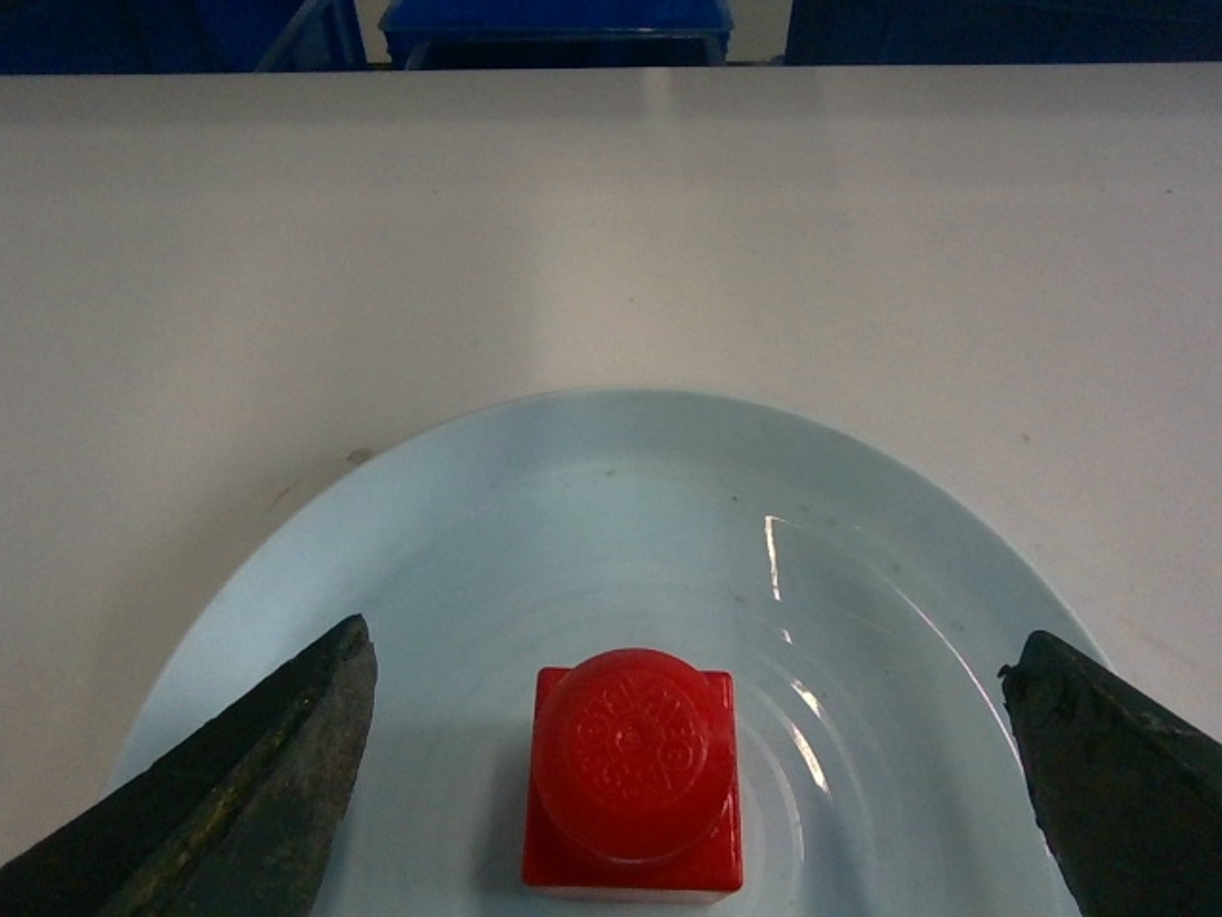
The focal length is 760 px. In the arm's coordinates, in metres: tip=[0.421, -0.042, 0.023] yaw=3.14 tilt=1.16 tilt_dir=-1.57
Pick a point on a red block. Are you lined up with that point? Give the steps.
Red block: pixel (632, 776)
Going straight down, the gripper lands at: (693, 652)
Offset right in the image: about -0.008 m
Offset up in the image: about -0.016 m
Image right, in the arm's axes = (cos(yaw), sin(yaw)) = (cos(3.14), sin(3.14)) = (-1.000, 0.002)
Image up, in the arm's axes = (-sin(yaw), cos(yaw)) = (-0.002, -1.000)
Move = offset right * image right + offset up * image up = -0.008 * (-1.000, 0.002) + (-0.016) * (-0.002, -1.000) = (0.008, 0.016) m
Goal = tip + move = (0.421, -0.042) + (0.008, 0.016) = (0.429, -0.026) m
Length of the move = sqrt(0.008^2 + 0.016^2) = 0.018 m
Lined up (within 0.02 m)? 0.018 < 0.02, so yes
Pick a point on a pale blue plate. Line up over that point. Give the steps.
Pale blue plate: pixel (571, 518)
Going straight down, the gripper lands at: (693, 652)
Offset right in the image: about -0.022 m
Offset up in the image: about 0.053 m
Image right, in the arm's axes = (cos(yaw), sin(yaw)) = (cos(3.14), sin(3.14)) = (-1.000, 0.002)
Image up, in the arm's axes = (-sin(yaw), cos(yaw)) = (-0.002, -1.000)
Move = offset right * image right + offset up * image up = -0.022 * (-1.000, 0.002) + 0.053 * (-0.002, -1.000) = (0.022, -0.053) m
Goal = tip + move = (0.421, -0.042) + (0.022, -0.053) = (0.443, -0.095) m
Length of the move = sqrt(0.022^2 + (-0.053)^2) = 0.057 m
Lined up already (within 0.02 m)? 0.057 >= 0.02, so no
